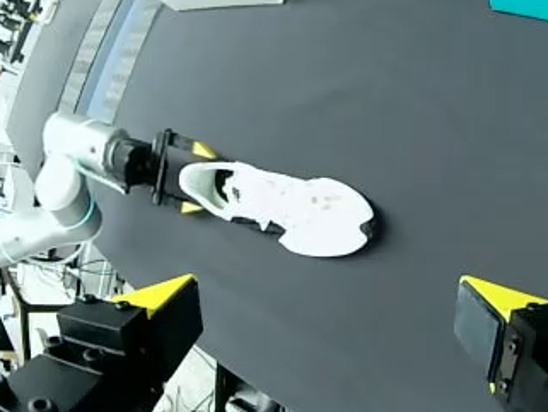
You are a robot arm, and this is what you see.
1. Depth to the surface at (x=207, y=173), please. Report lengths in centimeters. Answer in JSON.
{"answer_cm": 56.2}
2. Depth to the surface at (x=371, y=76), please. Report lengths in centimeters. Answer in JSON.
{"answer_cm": 49.9}
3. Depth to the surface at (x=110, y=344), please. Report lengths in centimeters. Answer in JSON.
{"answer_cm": 8.3}
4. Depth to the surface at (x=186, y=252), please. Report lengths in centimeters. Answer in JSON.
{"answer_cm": 68.5}
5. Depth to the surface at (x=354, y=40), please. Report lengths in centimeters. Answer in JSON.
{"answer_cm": 52.0}
